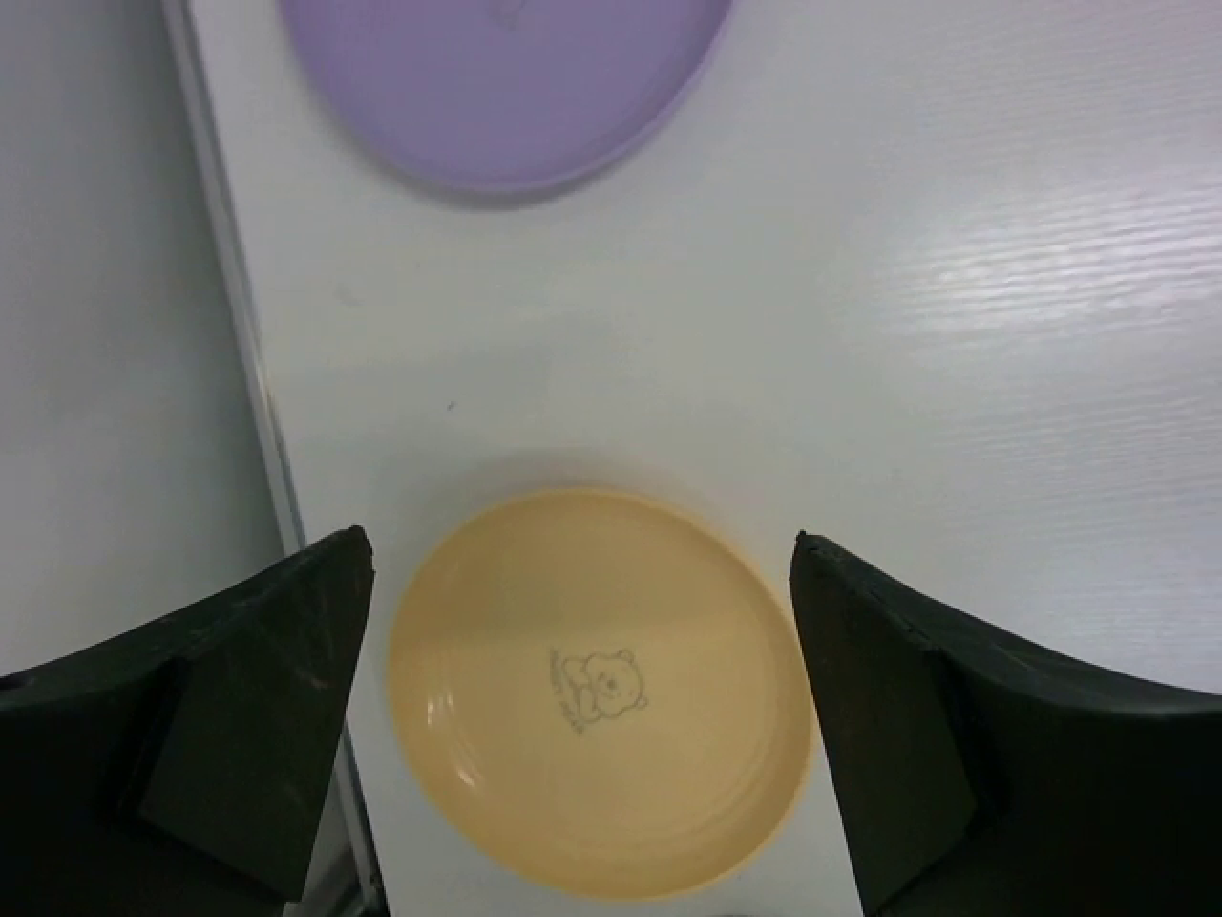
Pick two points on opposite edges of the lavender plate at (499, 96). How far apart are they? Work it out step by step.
Actual span ≈ 15.5 cm
Edges: (323, 96), (684, 96)
Span in the image = 684 - 323 = 361 px
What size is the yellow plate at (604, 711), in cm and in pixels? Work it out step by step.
Actual span ≈ 19.7 cm
Edges: (446, 541), (755, 850)
Span in the image = √((755 - 446)² + (850 - 541)²) = 437 px
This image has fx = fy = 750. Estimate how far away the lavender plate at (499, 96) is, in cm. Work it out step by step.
Depth = focal length × actual span / span in the image = 750 × 15.5 / 361 = 32.2 cm
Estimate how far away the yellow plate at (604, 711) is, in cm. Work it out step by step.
Depth = focal length × actual span / span in the image = 750 × 19.7 / 437 = 33.8 cm
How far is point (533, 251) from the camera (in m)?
0.33
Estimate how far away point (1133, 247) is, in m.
0.28
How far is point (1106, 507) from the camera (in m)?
0.30
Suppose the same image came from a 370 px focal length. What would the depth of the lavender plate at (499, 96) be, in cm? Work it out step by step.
Depth = focal length × actual span / span in the image = 370 × 15.5 / 361 = 15.9 cm
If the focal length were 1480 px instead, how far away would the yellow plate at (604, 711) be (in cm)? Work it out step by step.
Depth = focal length × actual span / span in the image = 1480 × 19.7 / 437 = 66.7 cm
